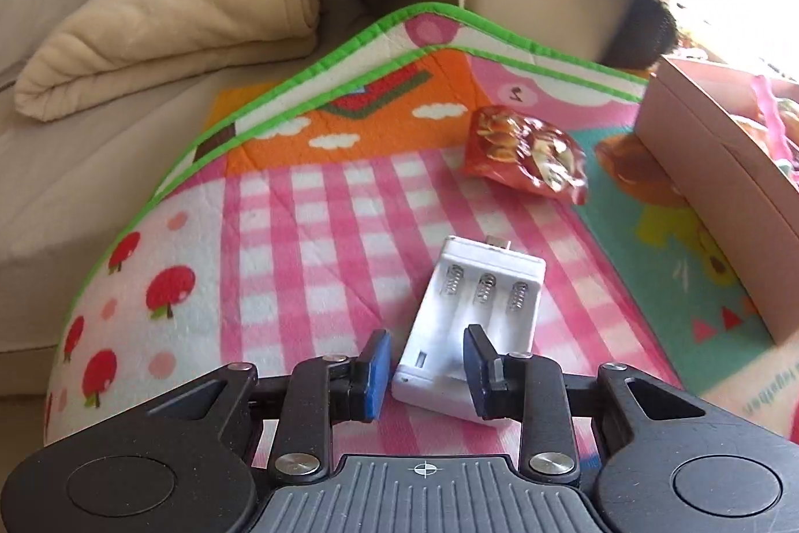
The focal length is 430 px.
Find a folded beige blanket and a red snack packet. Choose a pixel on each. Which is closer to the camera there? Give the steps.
Folded beige blanket: pixel (180, 21), depth ≈ 40.9 cm
Red snack packet: pixel (523, 153), depth ≈ 24.4 cm
Depths: 24.4 < 40.9
Answer: red snack packet
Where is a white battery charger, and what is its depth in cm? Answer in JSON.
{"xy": [474, 308], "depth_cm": 16.3}
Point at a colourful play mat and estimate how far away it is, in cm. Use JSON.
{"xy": [319, 222], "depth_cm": 22.2}
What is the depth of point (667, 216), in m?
0.238
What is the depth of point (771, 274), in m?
0.177
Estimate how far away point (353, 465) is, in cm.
6.1
